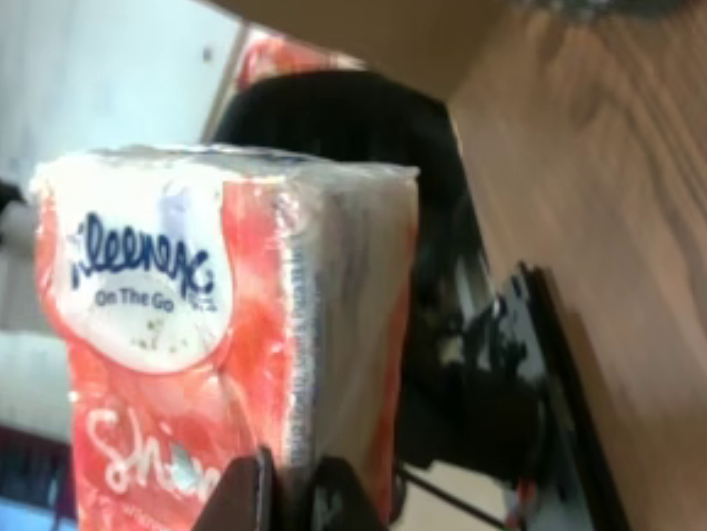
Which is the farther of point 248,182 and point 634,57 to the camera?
point 634,57

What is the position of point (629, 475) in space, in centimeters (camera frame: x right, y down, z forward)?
(14.8, 11.3, 45.0)

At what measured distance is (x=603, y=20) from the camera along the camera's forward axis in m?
0.64

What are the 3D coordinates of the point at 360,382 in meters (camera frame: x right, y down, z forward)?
(0.001, 0.015, 0.104)

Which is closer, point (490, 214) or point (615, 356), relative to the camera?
point (615, 356)

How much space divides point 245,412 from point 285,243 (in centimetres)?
2.2

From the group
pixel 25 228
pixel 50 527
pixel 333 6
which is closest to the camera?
pixel 25 228

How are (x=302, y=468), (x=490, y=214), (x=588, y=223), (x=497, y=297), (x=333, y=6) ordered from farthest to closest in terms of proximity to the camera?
(x=333, y=6)
(x=490, y=214)
(x=497, y=297)
(x=588, y=223)
(x=302, y=468)

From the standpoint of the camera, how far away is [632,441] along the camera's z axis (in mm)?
456

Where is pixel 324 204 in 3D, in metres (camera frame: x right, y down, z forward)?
(-0.004, -0.007, 0.092)

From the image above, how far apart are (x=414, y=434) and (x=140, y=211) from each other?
35.3 centimetres

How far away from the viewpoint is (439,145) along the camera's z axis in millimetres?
1673

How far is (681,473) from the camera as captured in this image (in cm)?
41.5

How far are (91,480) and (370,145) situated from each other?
1.55 meters

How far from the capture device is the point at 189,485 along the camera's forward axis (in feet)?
0.34

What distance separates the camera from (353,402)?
103 mm

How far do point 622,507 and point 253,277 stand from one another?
40.7cm

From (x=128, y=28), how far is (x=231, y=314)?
2.77 m

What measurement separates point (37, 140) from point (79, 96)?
0.26 metres

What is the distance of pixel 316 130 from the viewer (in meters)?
1.64

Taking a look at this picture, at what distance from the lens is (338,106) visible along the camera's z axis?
161.3cm

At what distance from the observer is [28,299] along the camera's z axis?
39.6cm

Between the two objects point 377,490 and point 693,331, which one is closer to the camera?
point 377,490
